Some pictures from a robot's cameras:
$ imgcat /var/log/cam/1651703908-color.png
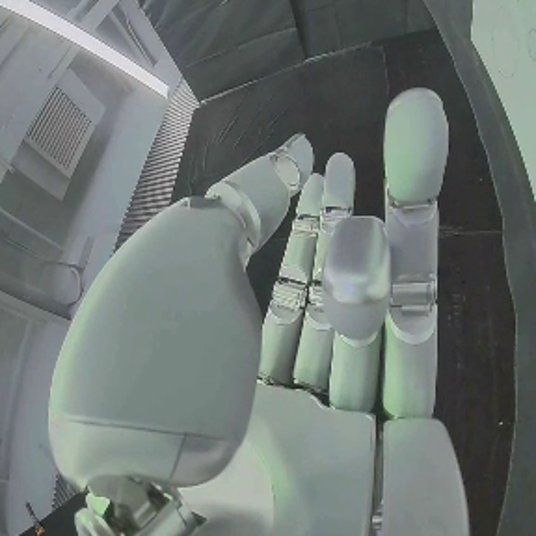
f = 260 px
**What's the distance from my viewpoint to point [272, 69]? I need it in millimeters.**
1155

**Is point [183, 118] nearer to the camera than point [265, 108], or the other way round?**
point [265, 108]

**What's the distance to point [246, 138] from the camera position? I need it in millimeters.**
1069

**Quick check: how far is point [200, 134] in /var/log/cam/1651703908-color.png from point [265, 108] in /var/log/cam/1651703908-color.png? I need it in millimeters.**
380

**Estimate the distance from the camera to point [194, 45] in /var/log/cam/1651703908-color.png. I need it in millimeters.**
1096

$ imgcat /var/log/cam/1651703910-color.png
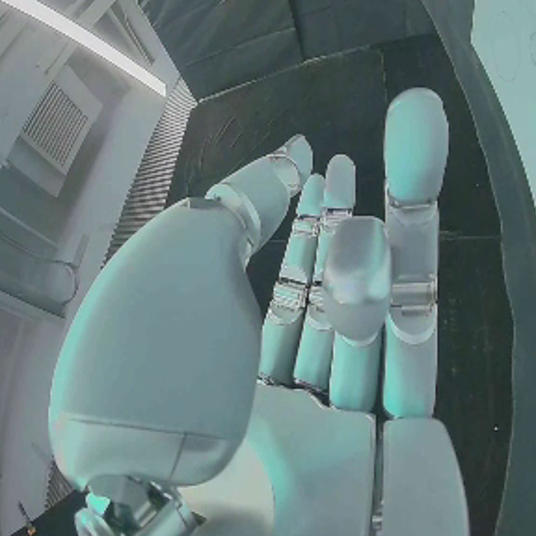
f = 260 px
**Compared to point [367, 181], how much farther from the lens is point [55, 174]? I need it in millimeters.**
526

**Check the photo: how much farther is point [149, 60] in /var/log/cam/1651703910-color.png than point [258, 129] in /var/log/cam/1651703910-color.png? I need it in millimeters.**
803

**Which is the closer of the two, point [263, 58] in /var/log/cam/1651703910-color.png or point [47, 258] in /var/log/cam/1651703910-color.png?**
point [263, 58] in /var/log/cam/1651703910-color.png

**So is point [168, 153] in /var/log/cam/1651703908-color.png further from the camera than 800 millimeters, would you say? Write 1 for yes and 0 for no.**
1

